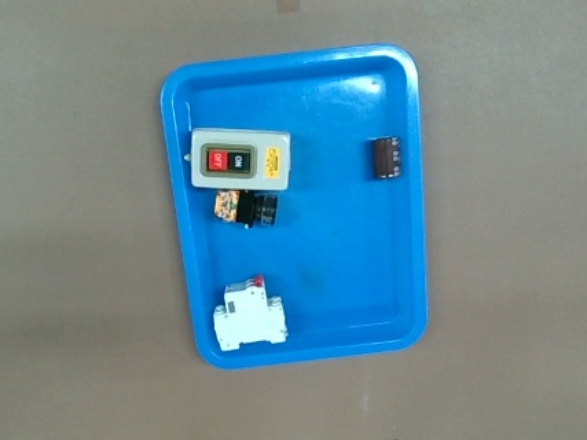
The picture puts the point at (x=408, y=164) at a depth of 575 millimetres.
The picture puts the point at (x=275, y=323) at a depth of 578 millimetres.
The picture puts the point at (x=206, y=44) at a depth of 564 millimetres.
The picture puts the point at (x=525, y=388) at a depth of 663 millimetres.
The picture puts the point at (x=531, y=428) at a depth of 673 millimetres.
